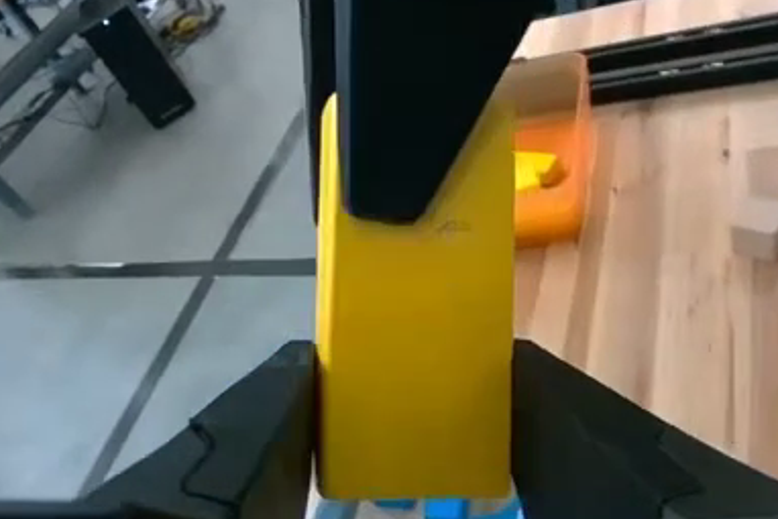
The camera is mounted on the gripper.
To reach the yellow block seen at 414,281 starting at the small wood cube seen at 762,216, which would be the wrong way to move in the image, left or right?
(A) left
(B) right
-> B
If a grayscale depth render shows close things white and distant things black, which would be whiter, the small wood cube seen at 762,216 or the yellow block seen at 414,281?
(A) the yellow block
(B) the small wood cube
-> A
Sorting the small wood cube seen at 762,216 and the yellow block seen at 414,281 by pixel x in ascending order, which comes first, the small wood cube seen at 762,216 or the yellow block seen at 414,281?
(A) the yellow block
(B) the small wood cube
-> A
Is `depth(the yellow block seen at 414,281) - depth(the small wood cube seen at 762,216)` negative or positive?
(A) negative
(B) positive
-> A
